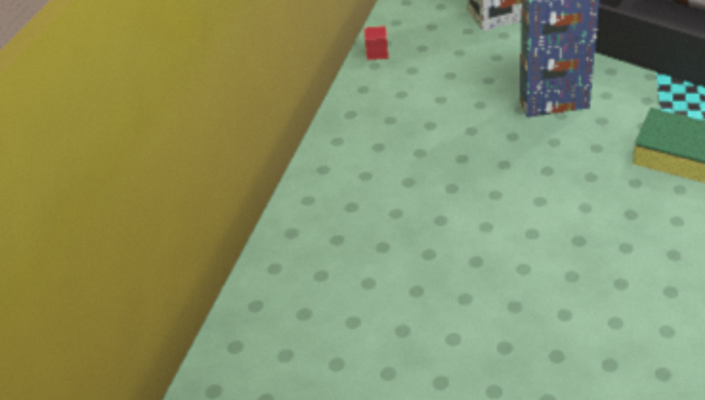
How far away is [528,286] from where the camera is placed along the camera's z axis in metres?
1.03

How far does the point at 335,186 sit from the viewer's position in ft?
3.82

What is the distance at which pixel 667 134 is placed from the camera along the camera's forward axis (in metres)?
1.12

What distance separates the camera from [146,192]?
1.12 metres

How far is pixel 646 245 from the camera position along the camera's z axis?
1.05 metres

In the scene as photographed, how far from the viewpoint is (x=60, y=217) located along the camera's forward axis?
97.7 cm

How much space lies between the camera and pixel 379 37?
1309 millimetres
